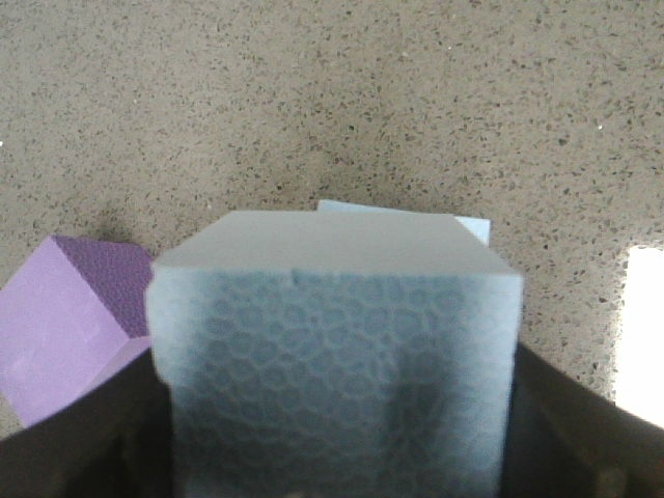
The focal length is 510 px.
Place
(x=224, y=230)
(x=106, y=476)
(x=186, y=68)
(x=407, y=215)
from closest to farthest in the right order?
(x=106, y=476) < (x=224, y=230) < (x=407, y=215) < (x=186, y=68)

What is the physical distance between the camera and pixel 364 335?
0.258 ft

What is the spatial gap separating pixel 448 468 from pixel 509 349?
0.022 metres

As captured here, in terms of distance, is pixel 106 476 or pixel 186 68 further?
pixel 186 68

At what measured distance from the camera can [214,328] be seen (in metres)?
0.079

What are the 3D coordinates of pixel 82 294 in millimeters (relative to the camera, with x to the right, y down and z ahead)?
(-100, 27, 205)

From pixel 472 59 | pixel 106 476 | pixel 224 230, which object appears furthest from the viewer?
pixel 472 59

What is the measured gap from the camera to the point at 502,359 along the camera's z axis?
0.080 m

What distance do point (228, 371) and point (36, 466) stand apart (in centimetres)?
2.7

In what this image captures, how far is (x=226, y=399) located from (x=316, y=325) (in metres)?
0.019

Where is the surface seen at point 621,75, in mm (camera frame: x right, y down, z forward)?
(121, -63, 215)

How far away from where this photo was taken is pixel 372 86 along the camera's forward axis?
246 millimetres

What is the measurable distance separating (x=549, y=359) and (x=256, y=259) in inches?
6.63

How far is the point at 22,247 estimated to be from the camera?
0.293 metres

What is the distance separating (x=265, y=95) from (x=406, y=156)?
3.20 inches

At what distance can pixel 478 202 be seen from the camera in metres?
0.225

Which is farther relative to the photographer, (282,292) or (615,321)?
(615,321)

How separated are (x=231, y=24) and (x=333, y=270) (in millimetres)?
234

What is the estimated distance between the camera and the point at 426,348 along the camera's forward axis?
0.260ft

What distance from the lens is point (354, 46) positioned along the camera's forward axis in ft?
0.826

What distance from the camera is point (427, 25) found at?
242mm

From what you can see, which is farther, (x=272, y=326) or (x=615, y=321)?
(x=615, y=321)

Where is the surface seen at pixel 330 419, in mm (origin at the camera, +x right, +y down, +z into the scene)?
(0, 31, 81)
